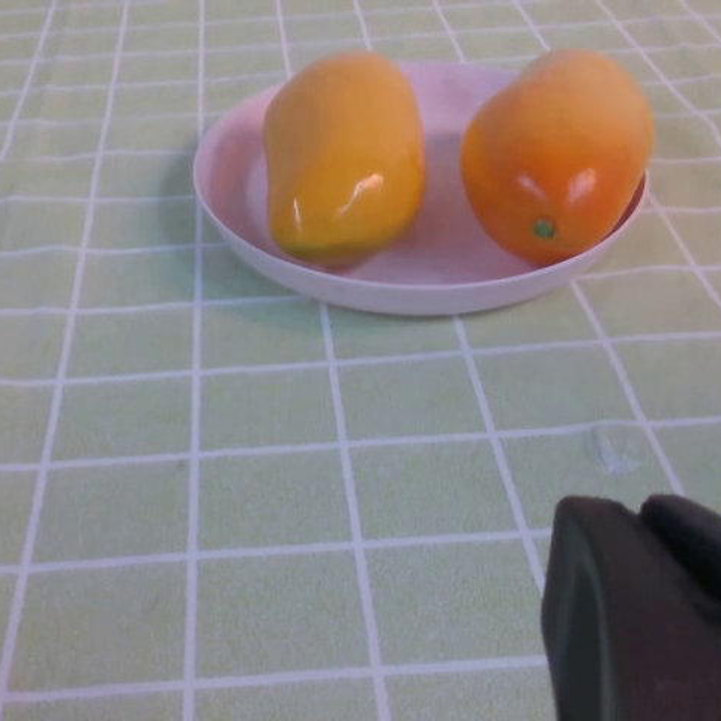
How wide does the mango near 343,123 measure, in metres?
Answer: 0.060m
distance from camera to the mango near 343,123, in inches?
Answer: 13.4in
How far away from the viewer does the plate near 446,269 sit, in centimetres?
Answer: 36.0cm
